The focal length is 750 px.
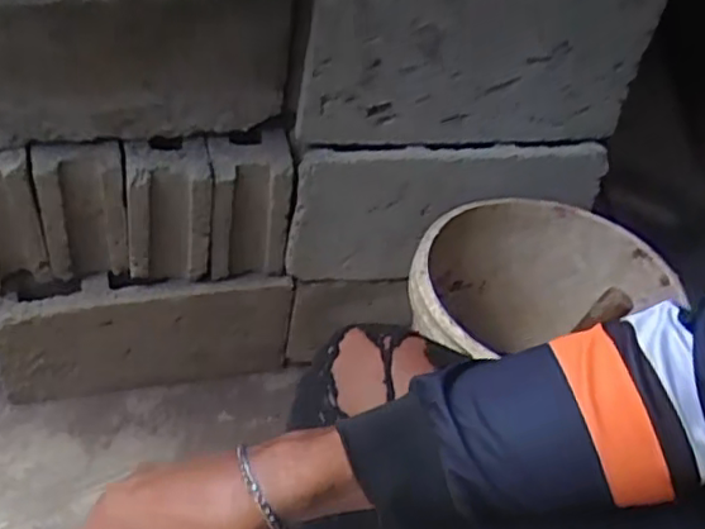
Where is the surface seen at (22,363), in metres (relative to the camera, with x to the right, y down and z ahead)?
(-0.446, 0.134, 0.978)

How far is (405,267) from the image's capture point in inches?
41.22

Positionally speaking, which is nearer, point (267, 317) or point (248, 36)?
point (248, 36)

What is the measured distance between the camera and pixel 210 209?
905mm

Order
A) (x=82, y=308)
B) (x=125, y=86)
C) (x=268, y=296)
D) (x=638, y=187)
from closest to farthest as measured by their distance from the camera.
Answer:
(x=125, y=86)
(x=82, y=308)
(x=268, y=296)
(x=638, y=187)

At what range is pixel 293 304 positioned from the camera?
1.066 metres

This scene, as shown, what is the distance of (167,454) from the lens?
1020 mm

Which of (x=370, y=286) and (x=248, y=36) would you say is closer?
(x=248, y=36)

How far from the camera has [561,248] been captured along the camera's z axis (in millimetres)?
988

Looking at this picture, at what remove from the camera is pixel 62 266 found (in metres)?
0.922

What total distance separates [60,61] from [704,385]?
654 mm

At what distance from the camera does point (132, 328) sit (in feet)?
3.261

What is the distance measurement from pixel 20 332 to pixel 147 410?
218 millimetres

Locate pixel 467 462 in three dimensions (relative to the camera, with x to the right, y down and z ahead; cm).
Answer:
(5.7, 10.0, 37.9)

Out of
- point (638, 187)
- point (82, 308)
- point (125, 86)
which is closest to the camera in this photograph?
point (125, 86)

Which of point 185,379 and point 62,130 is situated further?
point 185,379

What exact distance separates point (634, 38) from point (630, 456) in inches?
25.65

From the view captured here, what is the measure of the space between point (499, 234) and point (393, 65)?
27.7 cm

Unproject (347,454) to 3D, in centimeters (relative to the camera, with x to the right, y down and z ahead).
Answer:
(-0.3, 9.7, 38.0)

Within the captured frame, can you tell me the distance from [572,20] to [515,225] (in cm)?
25.6

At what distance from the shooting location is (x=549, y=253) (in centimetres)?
99.9

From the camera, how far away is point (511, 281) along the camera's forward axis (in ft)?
3.412

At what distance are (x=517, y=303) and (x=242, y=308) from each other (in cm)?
38.0
